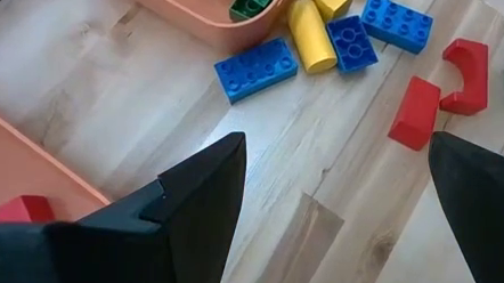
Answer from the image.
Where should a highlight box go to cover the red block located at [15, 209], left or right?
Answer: left
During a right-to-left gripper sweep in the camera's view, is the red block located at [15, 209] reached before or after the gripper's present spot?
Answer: after
